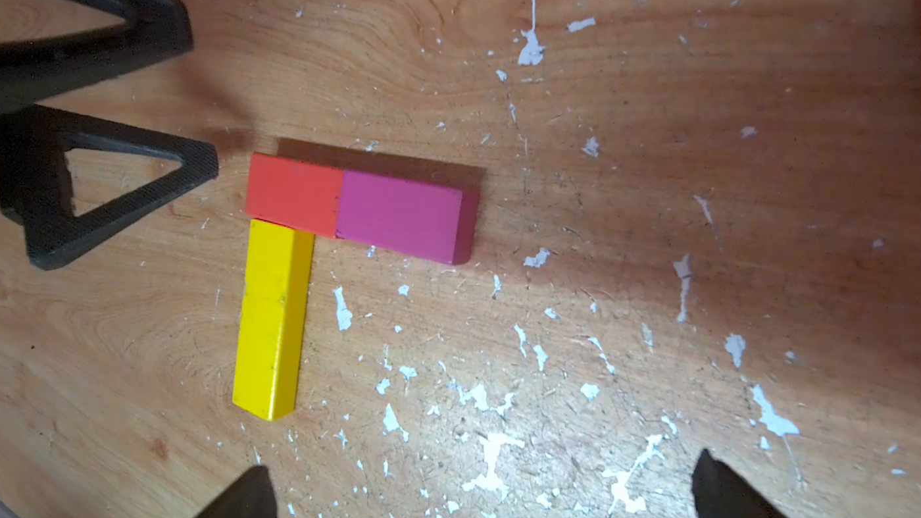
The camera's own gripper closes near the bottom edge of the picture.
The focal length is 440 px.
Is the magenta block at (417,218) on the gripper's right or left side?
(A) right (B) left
B

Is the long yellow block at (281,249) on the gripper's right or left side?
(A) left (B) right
A

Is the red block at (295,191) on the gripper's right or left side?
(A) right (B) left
B

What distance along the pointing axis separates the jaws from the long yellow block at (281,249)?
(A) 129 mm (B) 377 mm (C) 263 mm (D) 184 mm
A

